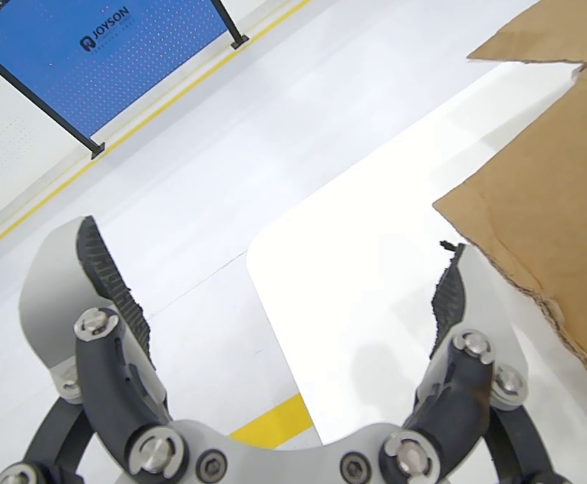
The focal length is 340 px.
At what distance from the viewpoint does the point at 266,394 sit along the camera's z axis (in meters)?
1.13

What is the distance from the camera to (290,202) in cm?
147.3

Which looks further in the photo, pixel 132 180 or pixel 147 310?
pixel 132 180

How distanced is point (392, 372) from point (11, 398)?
2087mm

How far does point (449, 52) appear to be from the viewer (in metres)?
1.51

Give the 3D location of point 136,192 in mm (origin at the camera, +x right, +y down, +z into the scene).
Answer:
(-964, -305, 2039)

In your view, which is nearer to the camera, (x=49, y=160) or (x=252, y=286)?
(x=252, y=286)

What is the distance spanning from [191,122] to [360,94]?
1141mm

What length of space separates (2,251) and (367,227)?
309.5 centimetres

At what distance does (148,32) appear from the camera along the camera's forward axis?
2236mm

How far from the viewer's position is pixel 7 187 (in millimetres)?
2551

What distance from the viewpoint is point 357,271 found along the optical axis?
0.37m

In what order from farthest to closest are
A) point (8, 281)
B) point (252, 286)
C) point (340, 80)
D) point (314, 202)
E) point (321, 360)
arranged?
point (8, 281), point (340, 80), point (252, 286), point (314, 202), point (321, 360)

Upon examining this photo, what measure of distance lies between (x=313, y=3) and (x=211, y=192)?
166.5 cm

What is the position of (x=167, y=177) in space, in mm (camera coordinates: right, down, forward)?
(-741, -381, 1968)

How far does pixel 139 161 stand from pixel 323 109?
1.31m

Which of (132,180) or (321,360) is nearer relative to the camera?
(321,360)

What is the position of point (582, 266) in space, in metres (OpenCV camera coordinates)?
(0.147, 0.012, 0.173)

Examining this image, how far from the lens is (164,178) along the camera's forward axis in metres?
1.98

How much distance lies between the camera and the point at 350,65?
1766mm

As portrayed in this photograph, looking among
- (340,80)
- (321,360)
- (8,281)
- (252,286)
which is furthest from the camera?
(8,281)

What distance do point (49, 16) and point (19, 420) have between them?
2.34 m

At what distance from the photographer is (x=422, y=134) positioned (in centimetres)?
43.2
